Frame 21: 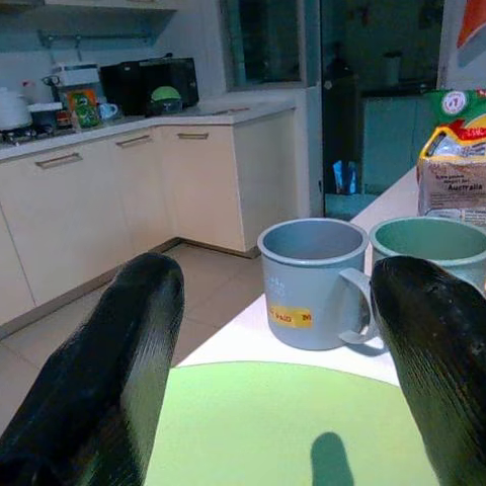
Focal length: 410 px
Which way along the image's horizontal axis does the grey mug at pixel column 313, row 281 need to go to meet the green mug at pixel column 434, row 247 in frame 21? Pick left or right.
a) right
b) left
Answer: a) right
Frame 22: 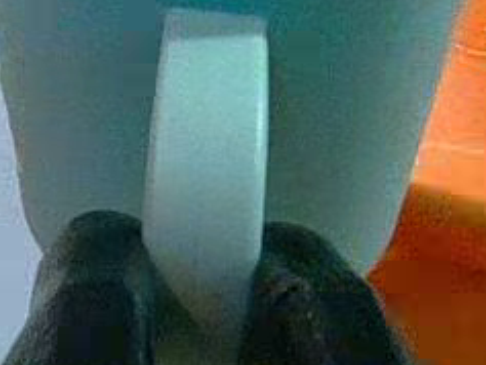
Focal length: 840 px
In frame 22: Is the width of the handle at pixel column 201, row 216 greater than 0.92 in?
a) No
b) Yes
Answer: a) No
